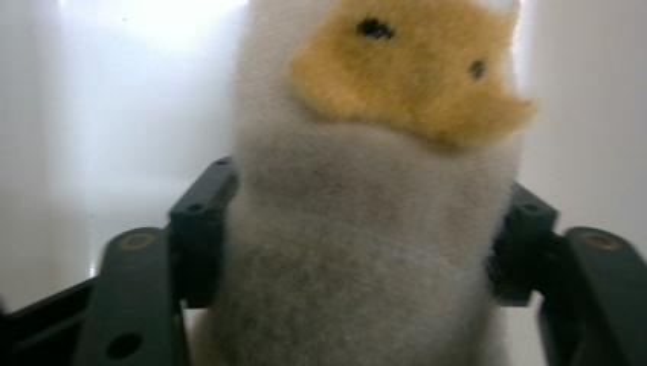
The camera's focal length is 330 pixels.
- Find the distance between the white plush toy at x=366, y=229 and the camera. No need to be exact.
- Maybe 3 in.
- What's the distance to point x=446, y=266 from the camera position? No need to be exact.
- About 3 in.
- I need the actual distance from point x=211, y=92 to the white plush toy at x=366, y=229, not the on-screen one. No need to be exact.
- It comes to 3 in.
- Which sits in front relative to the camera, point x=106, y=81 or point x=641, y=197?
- Point x=106, y=81 is closest.
